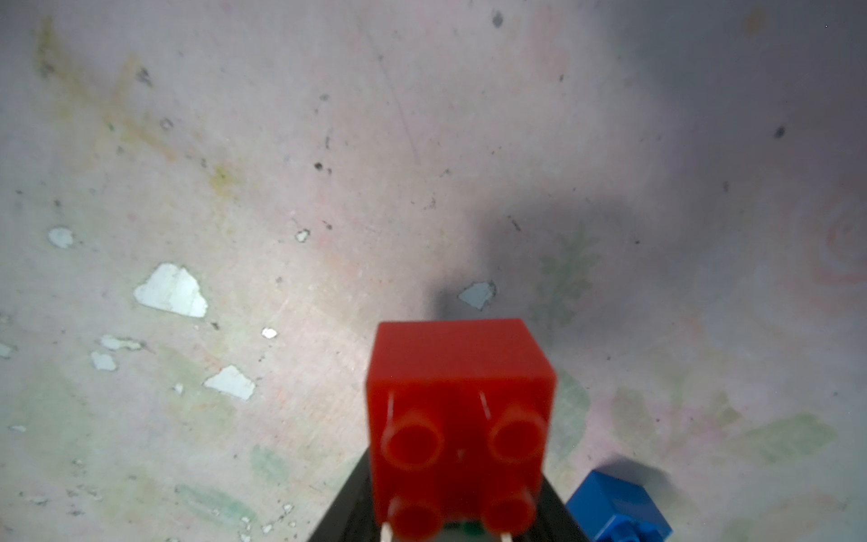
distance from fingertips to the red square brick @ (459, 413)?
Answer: approx 47 millimetres
